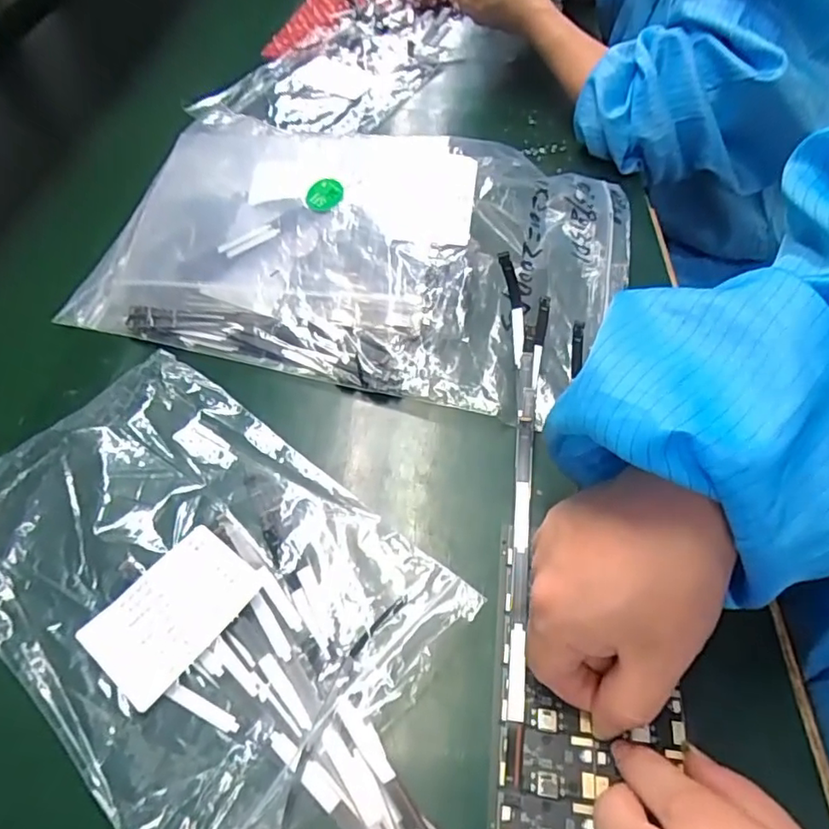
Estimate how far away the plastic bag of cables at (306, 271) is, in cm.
38.9
